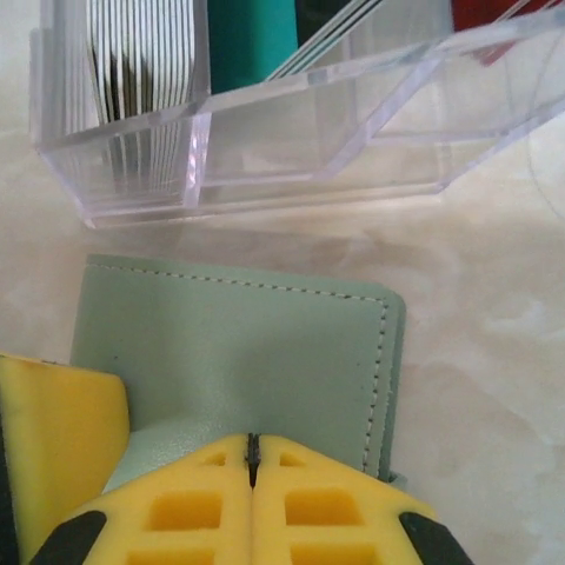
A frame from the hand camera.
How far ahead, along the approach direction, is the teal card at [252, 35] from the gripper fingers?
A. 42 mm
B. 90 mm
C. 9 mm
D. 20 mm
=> D
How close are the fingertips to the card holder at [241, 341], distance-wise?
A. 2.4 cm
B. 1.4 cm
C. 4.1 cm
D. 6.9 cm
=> A
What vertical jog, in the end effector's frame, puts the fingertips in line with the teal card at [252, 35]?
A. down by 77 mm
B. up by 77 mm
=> B
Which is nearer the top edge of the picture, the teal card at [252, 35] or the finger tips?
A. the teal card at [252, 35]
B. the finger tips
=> A
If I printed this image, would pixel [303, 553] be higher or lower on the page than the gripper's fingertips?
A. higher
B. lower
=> B
